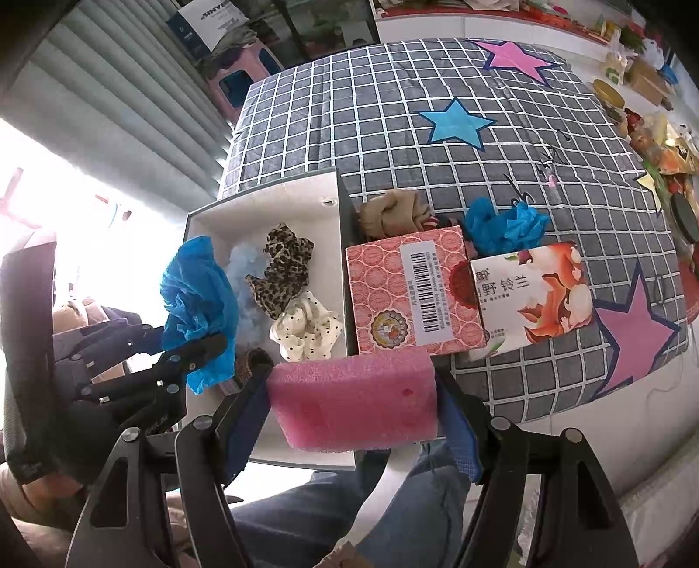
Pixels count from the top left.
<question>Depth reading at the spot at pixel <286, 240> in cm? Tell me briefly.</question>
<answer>Close to 30.1 cm.</answer>
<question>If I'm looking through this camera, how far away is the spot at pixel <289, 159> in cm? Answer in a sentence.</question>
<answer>That's 38.6 cm.</answer>
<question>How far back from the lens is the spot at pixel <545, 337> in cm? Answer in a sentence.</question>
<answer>I'd say 20.2 cm.</answer>
